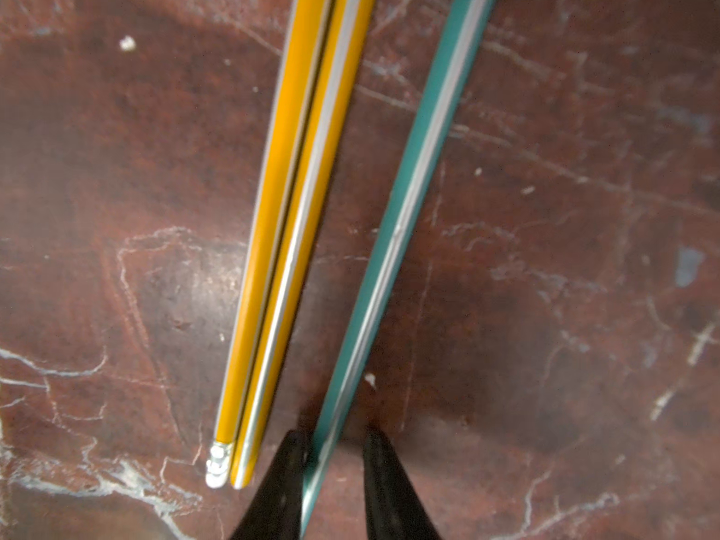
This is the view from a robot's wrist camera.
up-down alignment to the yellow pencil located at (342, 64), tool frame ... up: 9.3 cm
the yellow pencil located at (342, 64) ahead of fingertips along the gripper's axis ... 1.0 cm
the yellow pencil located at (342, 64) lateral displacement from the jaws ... right: 0.1 cm
